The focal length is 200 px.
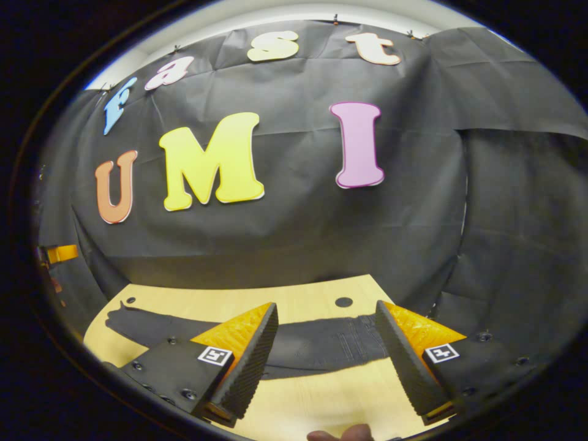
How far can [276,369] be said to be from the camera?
29.4 centimetres

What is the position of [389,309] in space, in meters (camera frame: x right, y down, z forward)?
(0.064, 0.070, 0.112)

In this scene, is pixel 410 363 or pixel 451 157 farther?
pixel 451 157

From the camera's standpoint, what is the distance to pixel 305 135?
1.753 feet

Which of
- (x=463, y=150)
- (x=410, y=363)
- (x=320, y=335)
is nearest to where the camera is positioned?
(x=410, y=363)

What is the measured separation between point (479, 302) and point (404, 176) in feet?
2.236

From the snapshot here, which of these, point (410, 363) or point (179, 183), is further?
point (179, 183)

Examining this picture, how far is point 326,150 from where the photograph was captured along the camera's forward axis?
53.9 centimetres

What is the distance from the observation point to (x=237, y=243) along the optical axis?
1.978 ft

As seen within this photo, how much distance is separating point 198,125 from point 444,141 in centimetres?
86.8

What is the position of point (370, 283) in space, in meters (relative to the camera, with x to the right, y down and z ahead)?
(0.253, 0.241, 0.594)

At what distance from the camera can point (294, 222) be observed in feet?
1.936

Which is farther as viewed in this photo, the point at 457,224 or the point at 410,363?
the point at 457,224

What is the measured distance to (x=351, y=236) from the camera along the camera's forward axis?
614mm

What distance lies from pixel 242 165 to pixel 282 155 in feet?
0.389

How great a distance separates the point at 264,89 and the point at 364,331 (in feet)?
2.749

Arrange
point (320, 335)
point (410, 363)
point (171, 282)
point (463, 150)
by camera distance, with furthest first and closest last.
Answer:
point (171, 282) > point (463, 150) > point (320, 335) > point (410, 363)

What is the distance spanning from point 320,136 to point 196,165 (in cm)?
39.2

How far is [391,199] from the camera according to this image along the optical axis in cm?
57.8

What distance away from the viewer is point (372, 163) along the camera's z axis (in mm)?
545

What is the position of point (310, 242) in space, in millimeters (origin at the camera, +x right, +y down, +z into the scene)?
(52, 78, 614)

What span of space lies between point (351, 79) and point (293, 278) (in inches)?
32.53

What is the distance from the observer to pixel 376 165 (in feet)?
1.800
